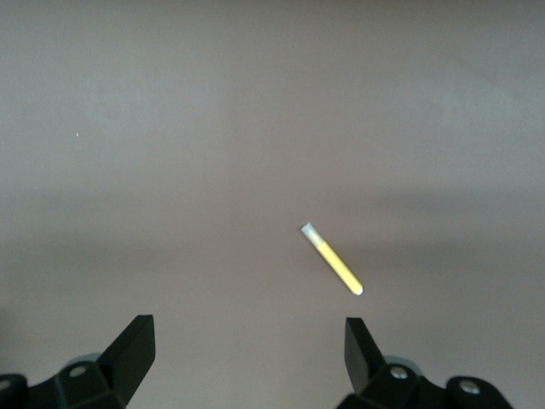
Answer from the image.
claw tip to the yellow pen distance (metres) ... 0.333
